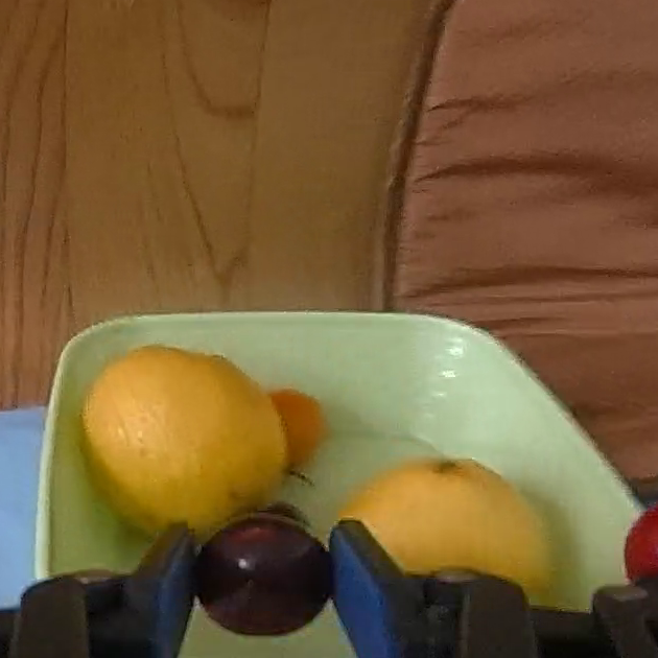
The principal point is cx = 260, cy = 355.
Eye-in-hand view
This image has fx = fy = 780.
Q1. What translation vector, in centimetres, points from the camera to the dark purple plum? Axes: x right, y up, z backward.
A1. (-0.2, -4.1, -14.6)

